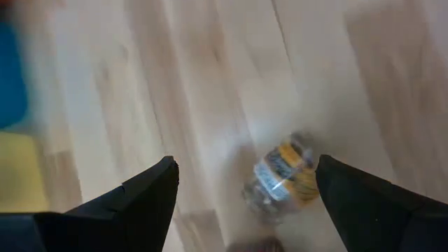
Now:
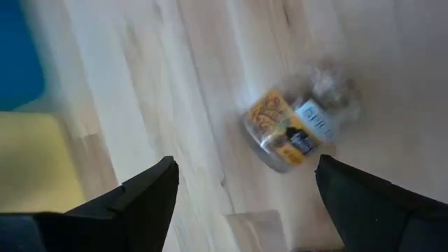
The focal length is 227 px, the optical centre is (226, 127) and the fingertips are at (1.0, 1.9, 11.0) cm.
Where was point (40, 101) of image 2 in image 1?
[22, 124]
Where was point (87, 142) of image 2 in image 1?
[58, 158]
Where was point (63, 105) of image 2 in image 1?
[39, 128]
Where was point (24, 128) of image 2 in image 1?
[6, 145]
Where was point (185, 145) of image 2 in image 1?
[141, 159]
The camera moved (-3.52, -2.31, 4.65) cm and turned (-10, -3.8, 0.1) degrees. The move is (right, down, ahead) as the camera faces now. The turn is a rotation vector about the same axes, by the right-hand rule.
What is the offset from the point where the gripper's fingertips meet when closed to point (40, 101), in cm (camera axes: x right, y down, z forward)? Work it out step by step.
Match in image 1: (22, 124)
Lens distortion: small
Without the rotation = (22, 124) rotated by (10, 3.8, -0.1) degrees = (45, 85)
Parallax in y = 85 - 101 = -16 px
Pixels from centre = 85 - 127 = -42 px
Depth = (focal length · move down - pixels from centre · move ahead) / parallax = (227 · (-2.31) - (-42) · 4.65) / (-16) = (-524.37 - (-195.3)) / (-16) = -329.07 / (-16) = 20.6 cm
Right of the camera = (x - centre x) · depth / focal length = (40 - 226) · 20.6 / 227 = -16.9 cm
Down from the camera = (y - centre y) · depth / focal length = (101 - 127) · 20.6 / 227 = -2.4 cm
From the fingertips = (right, down, depth) - fingertips = (-16.9, -2.4, 20.6) - (1.0, 1.9, 11.0) = (-17.9, -4.3, 9.6) cm
Between the fingers? no
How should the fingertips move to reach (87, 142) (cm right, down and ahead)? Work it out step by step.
Match in image 1: (58, 158)
Lens distortion: small
Without the rotation = (58, 158) rotated by (10, 3.8, -0.1) degrees = (82, 118)
Parallax in y = 118 - 142 = -24 px
Pixels from centre = 118 - 127 = -9 px
Depth = (focal length · move down - pixels from centre · move ahead) / parallax = (227 · (-2.31) - (-9) · 4.65) / (-24) = (-524.37 - (-41.85)) / (-24) = -482.52 / (-24) = 20.1 cm
Right of the camera = (x - centre x) · depth / focal length = (87 - 226) · 20.1 / 227 = -12.3 cm
Down from the camera = (y - centre y) · depth / focal length = (142 - 127) · 20.1 / 227 = 1.3 cm
From the fingertips = (right, down, depth) - fingertips = (-12.3, 1.3, 20.1) - (1.0, 1.9, 11.0) = (-13.3, -0.6, 9.1) cm
Between the fingers? no
